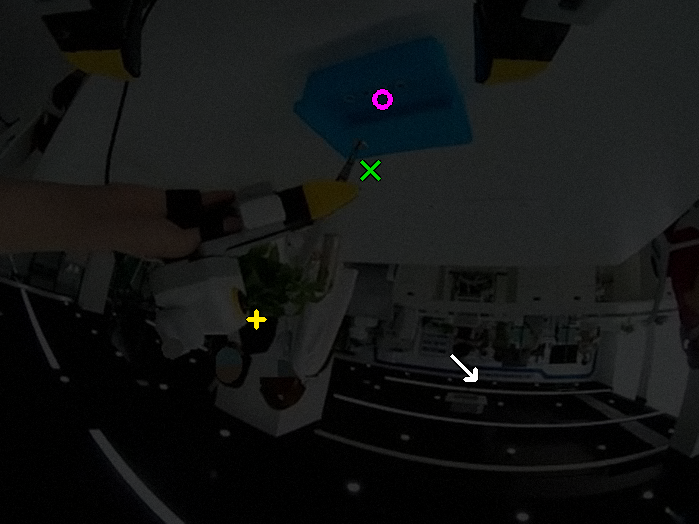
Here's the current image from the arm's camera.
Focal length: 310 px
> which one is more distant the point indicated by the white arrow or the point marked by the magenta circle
The point indicated by the white arrow
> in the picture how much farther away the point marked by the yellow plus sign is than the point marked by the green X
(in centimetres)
32.5 centimetres
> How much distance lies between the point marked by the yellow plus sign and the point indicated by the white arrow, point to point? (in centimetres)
583.1 centimetres
